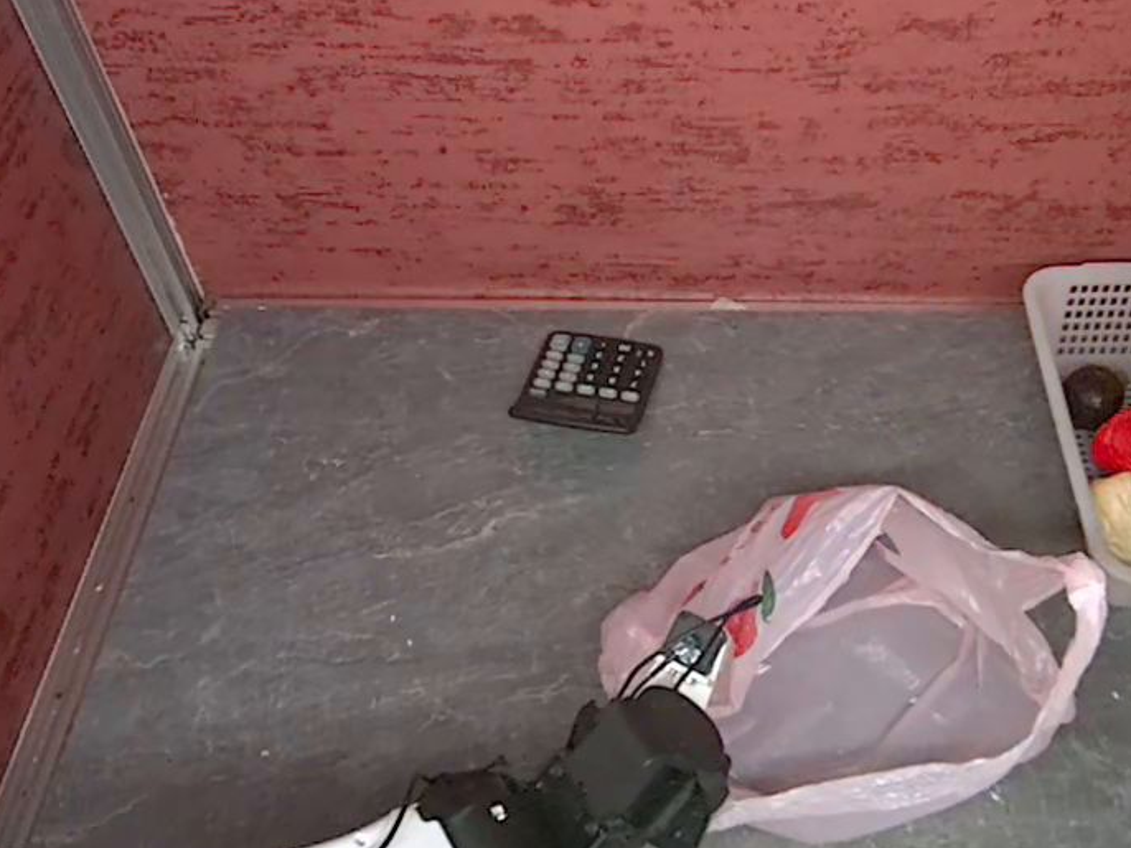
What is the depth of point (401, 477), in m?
1.104
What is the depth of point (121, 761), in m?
0.925
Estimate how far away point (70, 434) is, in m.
1.066
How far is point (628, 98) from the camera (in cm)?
106.7
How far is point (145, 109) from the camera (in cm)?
109.3
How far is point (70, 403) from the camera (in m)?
1.064
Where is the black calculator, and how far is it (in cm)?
(596, 380), 115.3 cm
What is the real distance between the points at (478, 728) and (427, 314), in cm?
47.1
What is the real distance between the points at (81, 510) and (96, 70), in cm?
39.5
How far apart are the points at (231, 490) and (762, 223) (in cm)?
56.3
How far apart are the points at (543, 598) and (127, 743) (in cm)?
34.0
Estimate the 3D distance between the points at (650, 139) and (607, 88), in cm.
6.7
